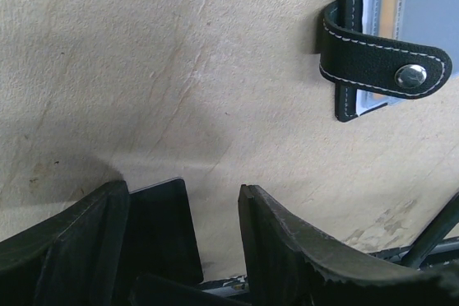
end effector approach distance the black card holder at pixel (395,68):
16 millimeters
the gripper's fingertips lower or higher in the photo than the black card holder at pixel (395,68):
lower
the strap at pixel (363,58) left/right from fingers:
65 millimeters right
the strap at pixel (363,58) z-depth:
123 millimeters
